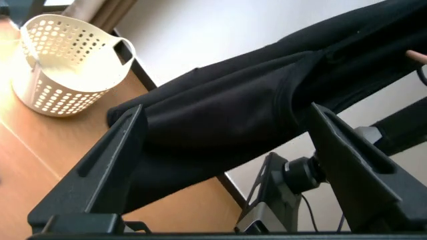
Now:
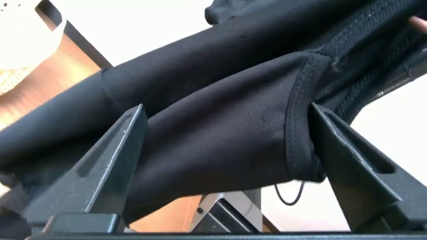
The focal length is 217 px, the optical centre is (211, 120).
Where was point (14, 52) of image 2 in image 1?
[92, 80]
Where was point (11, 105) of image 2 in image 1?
[81, 122]
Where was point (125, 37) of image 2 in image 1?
[177, 72]
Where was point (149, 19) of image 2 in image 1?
[200, 58]
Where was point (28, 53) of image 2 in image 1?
[101, 82]
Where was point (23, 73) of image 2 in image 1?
[96, 96]
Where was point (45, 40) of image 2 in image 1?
[116, 72]
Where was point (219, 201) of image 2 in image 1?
[254, 225]
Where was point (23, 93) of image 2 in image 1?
[91, 113]
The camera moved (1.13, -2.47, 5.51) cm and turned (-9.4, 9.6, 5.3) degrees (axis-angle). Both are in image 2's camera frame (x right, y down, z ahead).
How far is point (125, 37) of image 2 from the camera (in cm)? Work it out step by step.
Same point in image 1: (177, 72)
Lens distortion: small
With the camera's turn undone = (177, 72) rotated by (9.4, -9.6, -5.3) degrees = (129, 35)
Disparity in x = 129 - 125 = 4 px, too small to triangulate
Depth by eye ≈ 123.2 cm
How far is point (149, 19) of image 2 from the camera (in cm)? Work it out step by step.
Same point in image 1: (200, 58)
Lens distortion: small
With the camera's turn undone = (200, 58) rotated by (9.4, -9.6, -5.3) degrees = (153, 18)
Disparity in x = 153 - 149 = 4 px, too small to triangulate
Depth by eye ≈ 117.9 cm
